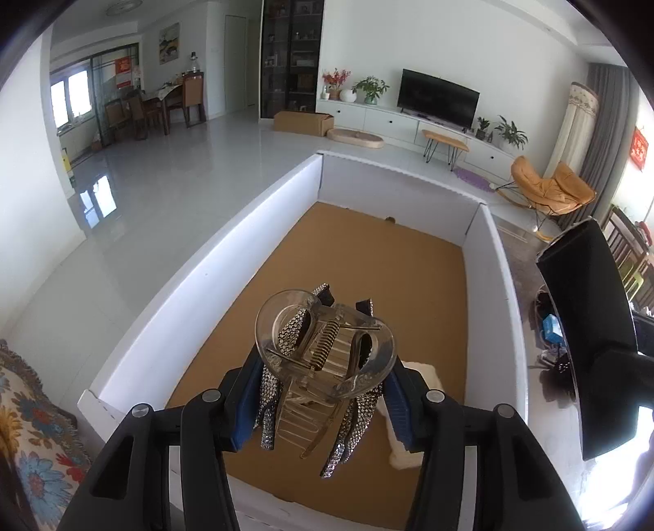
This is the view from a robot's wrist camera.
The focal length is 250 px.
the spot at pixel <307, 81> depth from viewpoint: 220.5 cm.
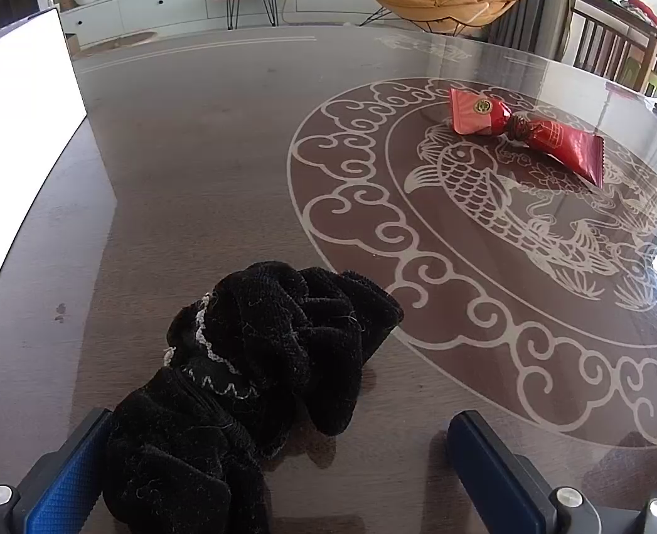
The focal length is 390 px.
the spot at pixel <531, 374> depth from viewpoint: 13.8 cm.
